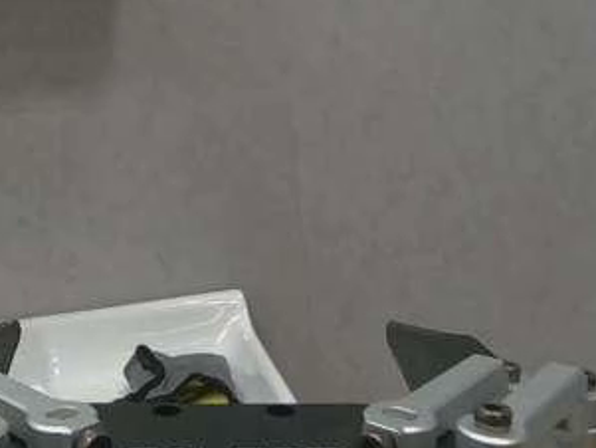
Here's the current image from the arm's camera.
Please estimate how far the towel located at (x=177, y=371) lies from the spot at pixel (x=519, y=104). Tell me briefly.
Estimated: 511 mm.

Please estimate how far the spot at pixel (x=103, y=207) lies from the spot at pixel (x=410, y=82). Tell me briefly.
Estimated: 372 mm.

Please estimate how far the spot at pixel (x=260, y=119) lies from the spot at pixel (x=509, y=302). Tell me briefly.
Estimated: 370 mm.

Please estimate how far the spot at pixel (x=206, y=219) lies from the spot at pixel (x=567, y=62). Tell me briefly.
Estimated: 454 mm.

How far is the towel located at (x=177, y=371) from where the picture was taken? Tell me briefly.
Around 689 mm.

